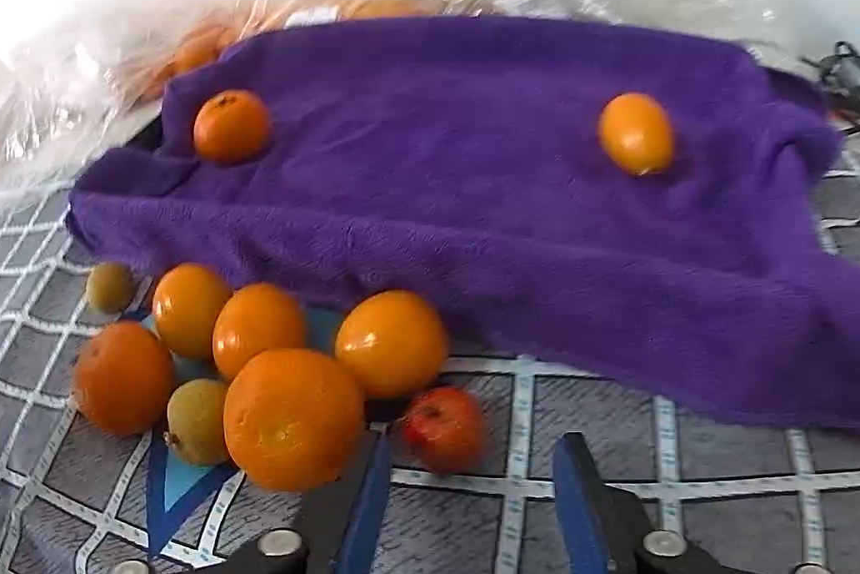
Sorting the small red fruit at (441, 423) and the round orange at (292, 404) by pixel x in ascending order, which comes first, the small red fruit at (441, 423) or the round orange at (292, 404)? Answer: the round orange
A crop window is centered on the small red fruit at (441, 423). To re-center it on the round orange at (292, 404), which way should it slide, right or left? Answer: left
